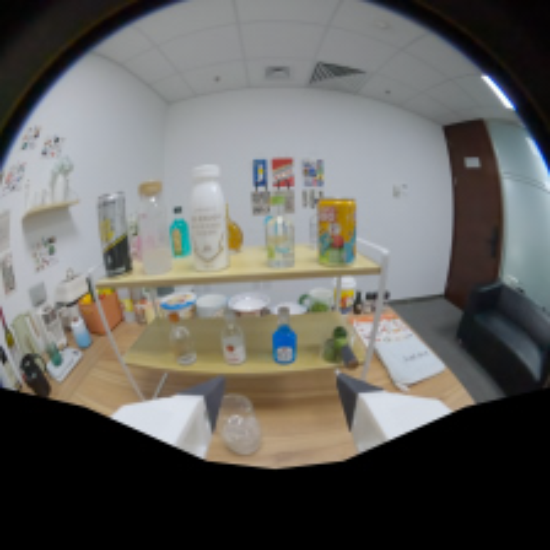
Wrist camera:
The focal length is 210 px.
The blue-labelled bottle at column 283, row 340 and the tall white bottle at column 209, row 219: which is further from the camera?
The blue-labelled bottle

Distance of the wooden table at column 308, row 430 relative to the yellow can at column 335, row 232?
38.0 cm

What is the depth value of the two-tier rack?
29.7 cm

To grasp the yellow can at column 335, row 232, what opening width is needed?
5.0 cm

